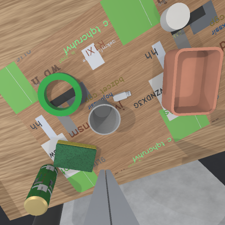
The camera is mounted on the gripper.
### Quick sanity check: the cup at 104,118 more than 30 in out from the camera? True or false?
false

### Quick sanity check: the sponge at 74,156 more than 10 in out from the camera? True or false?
true

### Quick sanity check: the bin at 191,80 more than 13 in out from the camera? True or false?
true

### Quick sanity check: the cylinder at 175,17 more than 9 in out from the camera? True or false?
true

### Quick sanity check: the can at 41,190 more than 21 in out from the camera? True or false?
false

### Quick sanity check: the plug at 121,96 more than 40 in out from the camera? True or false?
false

